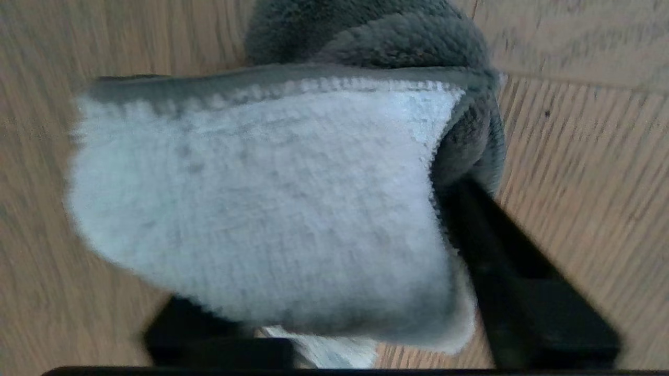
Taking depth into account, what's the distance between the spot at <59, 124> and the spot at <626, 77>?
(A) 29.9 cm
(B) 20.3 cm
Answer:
B
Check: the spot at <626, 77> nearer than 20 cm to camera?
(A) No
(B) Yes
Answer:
B
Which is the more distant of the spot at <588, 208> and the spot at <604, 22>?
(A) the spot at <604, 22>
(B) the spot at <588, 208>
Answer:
B
